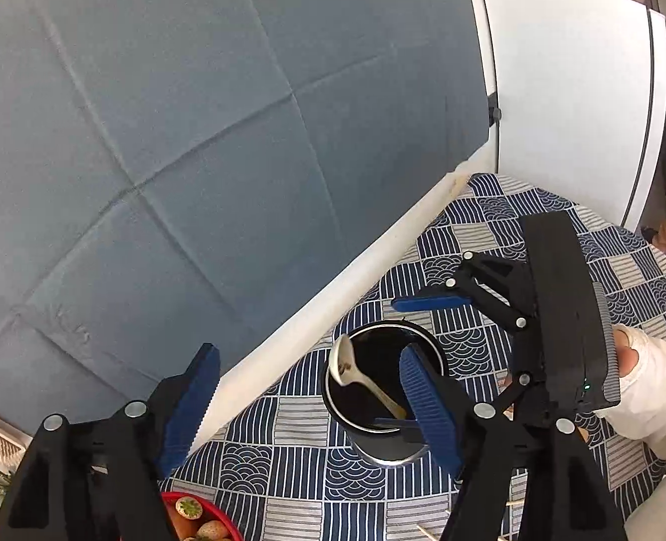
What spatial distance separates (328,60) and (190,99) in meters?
0.187

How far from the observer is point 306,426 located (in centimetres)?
37.4

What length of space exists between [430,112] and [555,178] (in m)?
0.524

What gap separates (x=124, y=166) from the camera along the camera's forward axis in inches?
9.10

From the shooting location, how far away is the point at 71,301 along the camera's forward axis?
0.237 m

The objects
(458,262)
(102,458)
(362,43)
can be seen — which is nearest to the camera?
(102,458)

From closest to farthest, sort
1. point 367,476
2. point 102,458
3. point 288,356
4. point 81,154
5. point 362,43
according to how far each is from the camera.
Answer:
point 102,458 < point 81,154 < point 367,476 < point 362,43 < point 288,356

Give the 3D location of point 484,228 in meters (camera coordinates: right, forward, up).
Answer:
(0.289, 0.533, 0.078)

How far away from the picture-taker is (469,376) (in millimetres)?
366

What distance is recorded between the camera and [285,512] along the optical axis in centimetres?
29.3

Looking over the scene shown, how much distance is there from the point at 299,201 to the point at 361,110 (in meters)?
0.164

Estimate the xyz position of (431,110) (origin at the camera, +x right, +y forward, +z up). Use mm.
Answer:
(193, 513, 304)

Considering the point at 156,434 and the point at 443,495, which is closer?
the point at 156,434

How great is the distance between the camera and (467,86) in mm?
571

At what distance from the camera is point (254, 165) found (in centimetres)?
33.1

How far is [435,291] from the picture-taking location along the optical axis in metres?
0.226

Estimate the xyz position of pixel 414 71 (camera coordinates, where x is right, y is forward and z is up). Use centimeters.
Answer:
(14.6, 43.7, 33.8)

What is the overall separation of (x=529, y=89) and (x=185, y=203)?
2.860 feet

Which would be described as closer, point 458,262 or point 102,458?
point 102,458

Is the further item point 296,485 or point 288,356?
point 288,356

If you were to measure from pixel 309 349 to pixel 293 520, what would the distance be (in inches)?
10.05

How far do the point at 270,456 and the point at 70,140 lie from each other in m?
0.433

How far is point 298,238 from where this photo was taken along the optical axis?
0.428 meters
